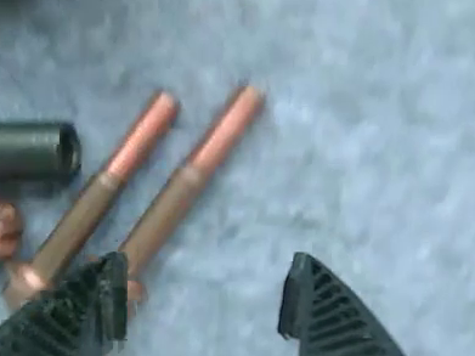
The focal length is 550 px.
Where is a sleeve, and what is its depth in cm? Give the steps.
Position in the image: (12, 151)
Edges: (12, 120), (12, 180)
Span in pixels = 180 − 120 = 60 px
Actual span ≈ 1.6 cm
Distance = focal length × actual span / span in pixels = 550 × 1.6 / 60 = 14.7 cm
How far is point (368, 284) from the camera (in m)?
0.15
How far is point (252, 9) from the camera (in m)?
0.15
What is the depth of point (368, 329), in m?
0.10
